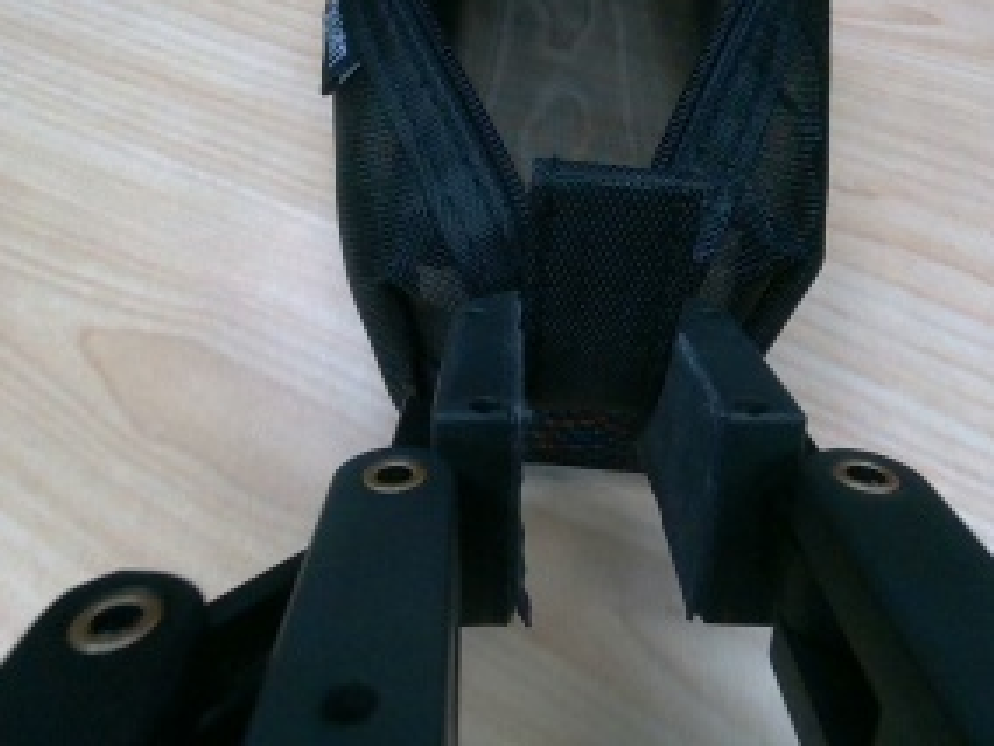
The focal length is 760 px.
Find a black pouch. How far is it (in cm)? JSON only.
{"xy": [575, 85], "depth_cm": 22.1}
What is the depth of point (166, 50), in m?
0.231
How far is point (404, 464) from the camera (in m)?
0.073
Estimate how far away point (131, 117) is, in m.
0.212
